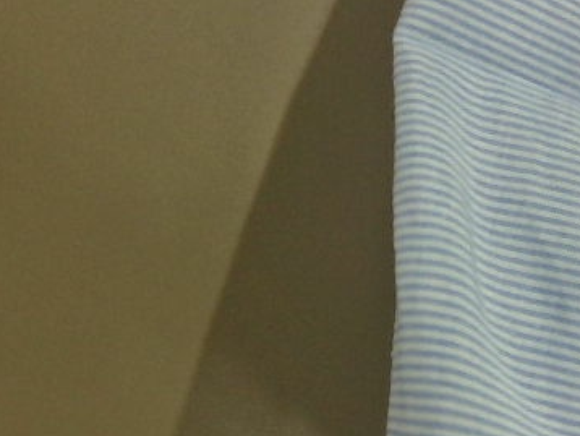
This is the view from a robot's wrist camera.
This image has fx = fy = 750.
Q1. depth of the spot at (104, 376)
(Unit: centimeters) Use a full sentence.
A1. In camera coordinates, the spot at (104, 376) has a depth of 18.2 centimeters.

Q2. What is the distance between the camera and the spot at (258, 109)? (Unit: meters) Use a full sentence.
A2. The range from the camera to the spot at (258, 109) is 0.189 meters.

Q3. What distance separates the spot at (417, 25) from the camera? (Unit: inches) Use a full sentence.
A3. The z-distance from the camera to the spot at (417, 25) is 7.1 inches.

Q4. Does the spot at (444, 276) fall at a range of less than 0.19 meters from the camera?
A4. Yes.

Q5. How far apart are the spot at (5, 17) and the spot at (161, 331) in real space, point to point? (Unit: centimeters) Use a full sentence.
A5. From the spot at (5, 17) to the spot at (161, 331) it is 8.0 centimeters.

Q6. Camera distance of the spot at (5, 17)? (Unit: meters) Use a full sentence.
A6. Looking through the camera, the spot at (5, 17) is about 0.178 meters away.

